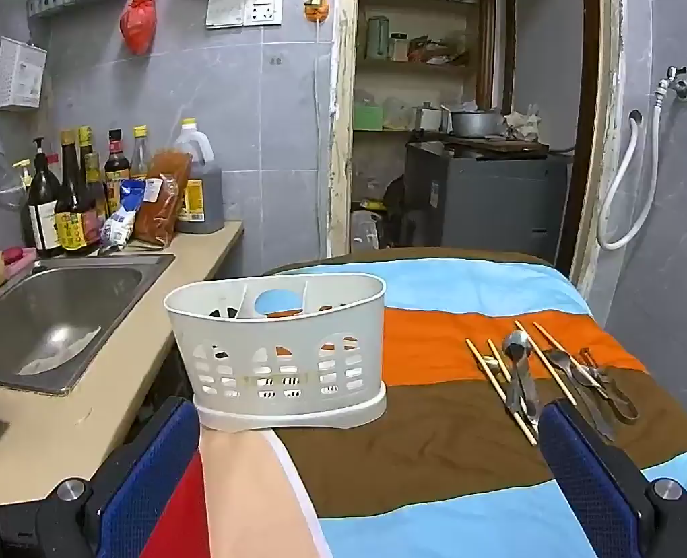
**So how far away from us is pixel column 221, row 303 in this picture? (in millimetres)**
372 millimetres

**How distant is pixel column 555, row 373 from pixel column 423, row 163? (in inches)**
49.0 inches

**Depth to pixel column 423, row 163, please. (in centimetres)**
153.2 centimetres

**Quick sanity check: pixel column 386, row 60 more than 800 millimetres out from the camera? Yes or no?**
yes

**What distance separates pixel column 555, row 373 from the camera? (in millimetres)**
420 millimetres

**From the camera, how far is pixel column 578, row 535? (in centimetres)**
22.5 centimetres

